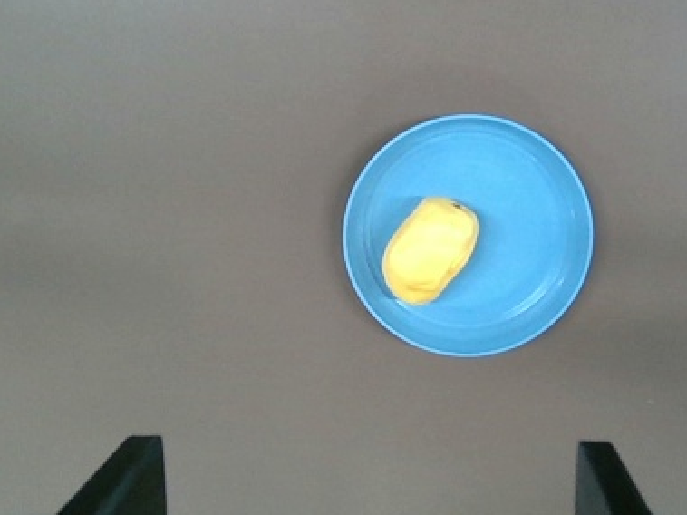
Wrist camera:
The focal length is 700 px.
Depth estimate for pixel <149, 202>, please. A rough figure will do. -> It's roughly 598 mm from the lens.
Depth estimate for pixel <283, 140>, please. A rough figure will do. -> It's roughly 570 mm from the lens.
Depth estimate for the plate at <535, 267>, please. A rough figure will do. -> It's roughly 568 mm from the lens.
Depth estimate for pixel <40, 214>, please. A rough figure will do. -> It's roughly 612 mm from the lens.
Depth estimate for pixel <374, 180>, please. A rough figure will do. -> It's roughly 557 mm from the lens.
